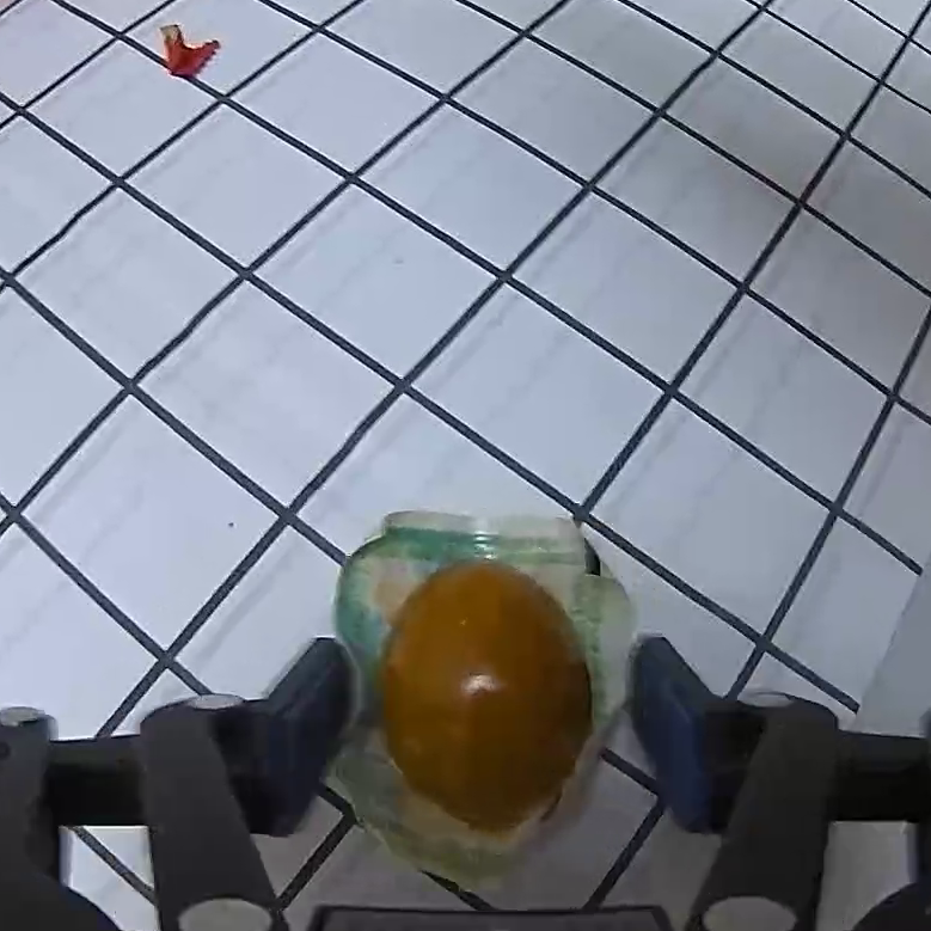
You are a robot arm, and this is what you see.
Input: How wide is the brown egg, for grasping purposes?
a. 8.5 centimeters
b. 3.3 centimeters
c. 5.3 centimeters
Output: b
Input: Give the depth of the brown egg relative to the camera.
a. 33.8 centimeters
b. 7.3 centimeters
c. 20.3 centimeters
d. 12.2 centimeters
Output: d
